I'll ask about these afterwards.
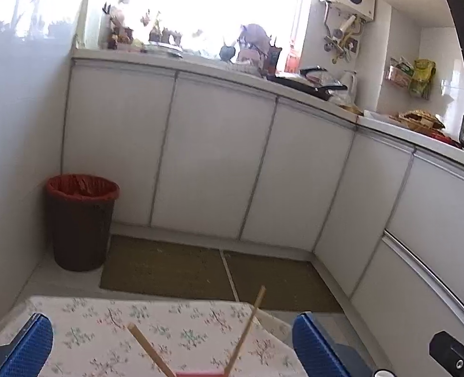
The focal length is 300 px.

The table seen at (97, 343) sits sixteen inches from the camera.
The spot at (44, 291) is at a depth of thirty inches.
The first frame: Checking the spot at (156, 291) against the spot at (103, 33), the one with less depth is the spot at (156, 291).
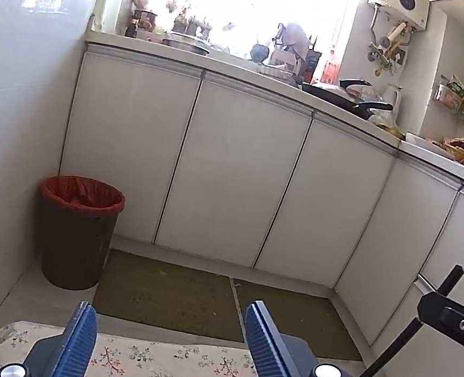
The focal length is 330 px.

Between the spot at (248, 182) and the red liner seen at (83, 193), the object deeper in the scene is the spot at (248, 182).
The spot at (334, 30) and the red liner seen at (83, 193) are sixty-one inches apart.
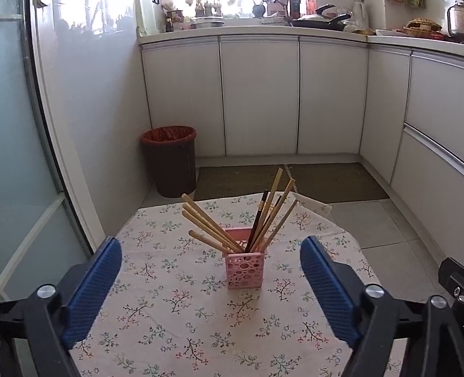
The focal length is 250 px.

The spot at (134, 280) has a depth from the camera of nineteen inches.
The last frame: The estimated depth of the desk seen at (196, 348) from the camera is fourteen inches.
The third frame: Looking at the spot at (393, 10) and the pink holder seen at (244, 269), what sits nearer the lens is the pink holder seen at (244, 269).
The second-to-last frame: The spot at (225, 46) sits sixty-two inches from the camera.
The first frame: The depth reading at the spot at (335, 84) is forty-five inches.
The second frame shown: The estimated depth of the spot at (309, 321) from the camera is forty-eight inches.
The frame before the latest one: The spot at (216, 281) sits fifty inches from the camera.
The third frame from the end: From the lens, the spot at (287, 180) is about fifty inches away.
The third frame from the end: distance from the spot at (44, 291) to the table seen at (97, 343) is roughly twenty-one inches
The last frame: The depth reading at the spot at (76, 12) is twenty-one inches.
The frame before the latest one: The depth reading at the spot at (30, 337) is sixteen inches.
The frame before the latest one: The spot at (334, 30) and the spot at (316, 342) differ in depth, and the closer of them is the spot at (316, 342).
